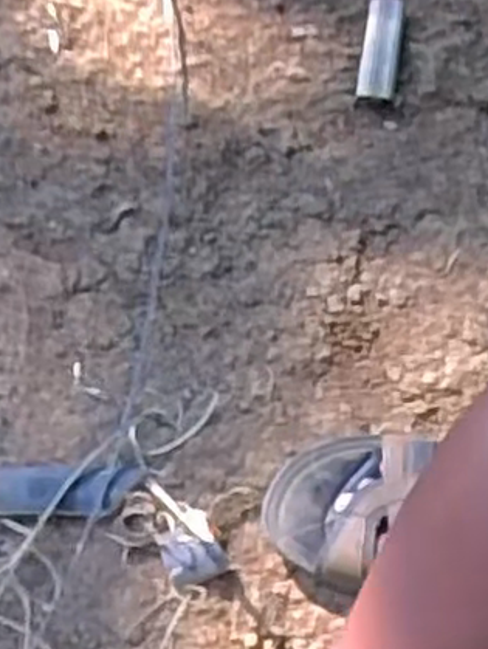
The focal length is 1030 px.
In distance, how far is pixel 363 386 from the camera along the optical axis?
0.734 m

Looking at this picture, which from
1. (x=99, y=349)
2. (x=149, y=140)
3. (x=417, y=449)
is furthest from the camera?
(x=149, y=140)

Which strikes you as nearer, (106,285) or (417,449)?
(417,449)

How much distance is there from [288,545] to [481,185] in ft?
1.086

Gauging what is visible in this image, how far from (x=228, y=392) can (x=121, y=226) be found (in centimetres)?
15.9

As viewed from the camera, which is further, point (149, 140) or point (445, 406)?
point (149, 140)

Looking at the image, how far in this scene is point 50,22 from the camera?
2.934 ft

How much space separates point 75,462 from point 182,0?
0.421 metres

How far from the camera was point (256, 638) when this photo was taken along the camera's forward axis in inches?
26.44

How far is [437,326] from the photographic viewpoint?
748 millimetres

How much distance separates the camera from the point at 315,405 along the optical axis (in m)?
0.730

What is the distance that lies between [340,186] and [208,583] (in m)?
0.320

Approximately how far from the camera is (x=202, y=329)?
75.8cm

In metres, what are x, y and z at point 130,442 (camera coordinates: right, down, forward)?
(-0.076, 0.081, 0.715)

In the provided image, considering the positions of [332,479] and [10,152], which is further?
[10,152]

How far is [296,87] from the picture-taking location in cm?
85.7

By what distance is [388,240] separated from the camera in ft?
2.566

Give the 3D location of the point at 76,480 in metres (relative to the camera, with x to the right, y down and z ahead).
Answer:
(-0.111, 0.105, 0.703)

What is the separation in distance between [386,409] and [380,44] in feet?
1.066

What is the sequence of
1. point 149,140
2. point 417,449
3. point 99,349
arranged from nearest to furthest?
point 417,449, point 99,349, point 149,140

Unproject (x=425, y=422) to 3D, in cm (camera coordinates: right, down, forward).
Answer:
(12.8, 6.9, 71.6)

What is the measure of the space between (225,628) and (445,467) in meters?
0.327

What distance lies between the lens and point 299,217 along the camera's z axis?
789 millimetres
